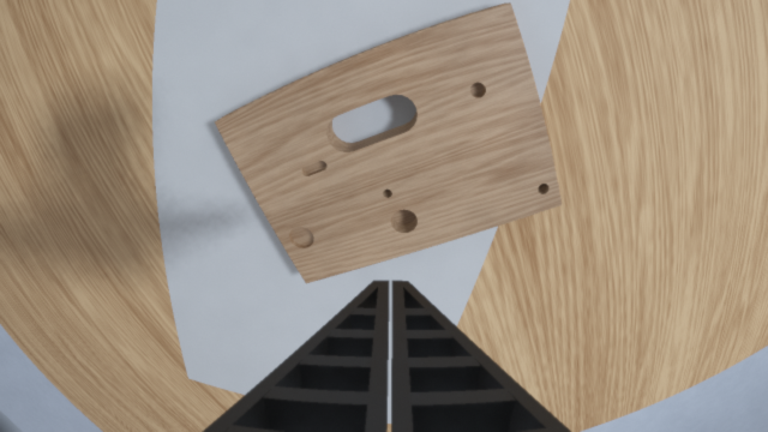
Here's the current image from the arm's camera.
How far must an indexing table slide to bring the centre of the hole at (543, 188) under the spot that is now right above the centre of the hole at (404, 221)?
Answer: Approximately 73 millimeters
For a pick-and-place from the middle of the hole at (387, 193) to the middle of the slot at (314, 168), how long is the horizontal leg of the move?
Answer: Approximately 38 millimeters
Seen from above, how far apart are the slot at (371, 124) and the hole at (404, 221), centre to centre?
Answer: Approximately 53 millimeters
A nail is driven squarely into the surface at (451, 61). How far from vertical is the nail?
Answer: Approximately 0°
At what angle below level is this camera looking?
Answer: Approximately 61°
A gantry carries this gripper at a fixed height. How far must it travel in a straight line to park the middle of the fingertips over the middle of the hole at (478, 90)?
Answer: Approximately 55 millimeters
